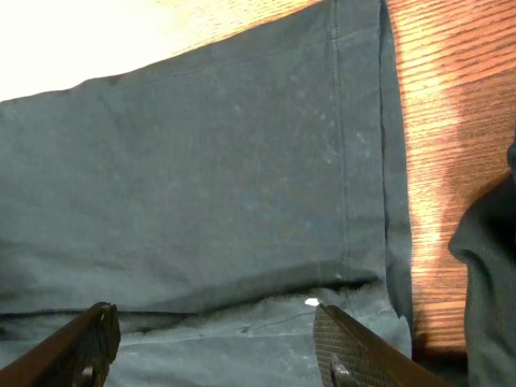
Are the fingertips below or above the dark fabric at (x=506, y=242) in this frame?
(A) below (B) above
(A) below

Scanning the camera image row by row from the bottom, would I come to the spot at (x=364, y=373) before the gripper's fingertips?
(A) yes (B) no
(A) yes

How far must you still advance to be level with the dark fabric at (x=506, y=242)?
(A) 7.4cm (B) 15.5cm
(A) 7.4cm

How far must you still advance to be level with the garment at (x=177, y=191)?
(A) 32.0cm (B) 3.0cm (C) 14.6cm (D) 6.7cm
(C) 14.6cm

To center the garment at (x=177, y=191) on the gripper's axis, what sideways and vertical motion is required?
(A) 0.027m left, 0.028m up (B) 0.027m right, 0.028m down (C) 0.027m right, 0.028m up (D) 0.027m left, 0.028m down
(D) 0.027m left, 0.028m down

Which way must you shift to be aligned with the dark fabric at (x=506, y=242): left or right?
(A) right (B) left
(A) right

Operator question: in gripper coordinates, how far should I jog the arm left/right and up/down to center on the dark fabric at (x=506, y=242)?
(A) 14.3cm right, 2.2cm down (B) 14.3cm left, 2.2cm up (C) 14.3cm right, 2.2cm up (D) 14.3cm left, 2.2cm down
(A) 14.3cm right, 2.2cm down

